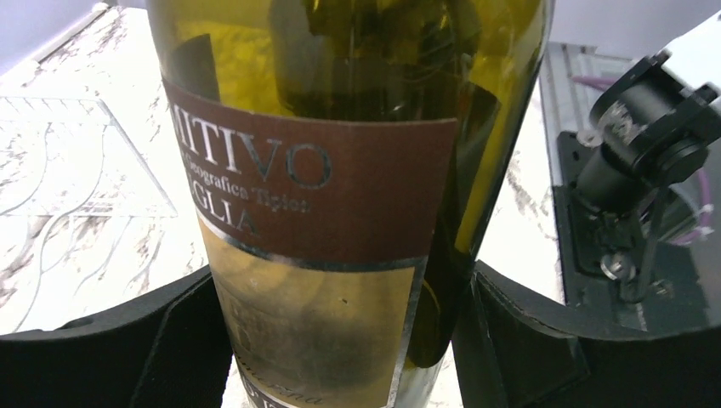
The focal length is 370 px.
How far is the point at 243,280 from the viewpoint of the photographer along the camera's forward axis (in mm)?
76

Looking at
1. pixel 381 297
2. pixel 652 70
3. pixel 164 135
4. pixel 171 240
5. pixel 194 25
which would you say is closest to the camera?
pixel 194 25

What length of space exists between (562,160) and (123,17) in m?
0.704

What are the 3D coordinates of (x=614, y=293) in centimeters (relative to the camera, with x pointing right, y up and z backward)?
(23.1, -7.9, -33.6)

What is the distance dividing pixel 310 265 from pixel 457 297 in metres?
0.044

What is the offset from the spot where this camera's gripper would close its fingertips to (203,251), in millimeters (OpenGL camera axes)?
(-146, -22, -203)

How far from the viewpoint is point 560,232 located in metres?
0.376

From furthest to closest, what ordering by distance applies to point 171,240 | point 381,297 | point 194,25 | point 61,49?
1. point 61,49
2. point 171,240
3. point 381,297
4. point 194,25

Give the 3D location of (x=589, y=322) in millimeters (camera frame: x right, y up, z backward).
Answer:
(47, -24, -76)

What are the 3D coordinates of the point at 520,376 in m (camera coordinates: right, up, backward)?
(0.034, -0.036, -0.079)

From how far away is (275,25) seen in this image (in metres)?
0.048

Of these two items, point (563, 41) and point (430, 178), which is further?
point (563, 41)

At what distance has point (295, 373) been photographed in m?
0.089

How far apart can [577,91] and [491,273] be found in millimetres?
522

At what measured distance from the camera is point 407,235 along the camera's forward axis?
0.067 meters

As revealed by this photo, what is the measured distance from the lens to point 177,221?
14.60 inches

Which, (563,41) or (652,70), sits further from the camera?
(563,41)

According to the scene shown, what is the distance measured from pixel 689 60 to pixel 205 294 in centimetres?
36.2

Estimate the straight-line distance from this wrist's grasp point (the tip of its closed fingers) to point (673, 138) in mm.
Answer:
286

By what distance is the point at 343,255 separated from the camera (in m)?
0.066

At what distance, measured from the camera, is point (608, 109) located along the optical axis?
0.313 metres

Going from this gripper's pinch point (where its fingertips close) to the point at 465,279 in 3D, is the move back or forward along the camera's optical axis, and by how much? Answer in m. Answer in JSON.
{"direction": "back", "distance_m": 0.058}

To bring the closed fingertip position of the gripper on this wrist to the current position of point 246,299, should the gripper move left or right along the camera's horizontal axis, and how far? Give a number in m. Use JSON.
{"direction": "left", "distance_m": 0.018}

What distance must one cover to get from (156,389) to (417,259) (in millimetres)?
62

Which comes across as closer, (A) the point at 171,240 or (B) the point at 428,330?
(B) the point at 428,330

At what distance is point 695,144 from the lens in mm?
281

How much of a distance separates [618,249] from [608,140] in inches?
4.37
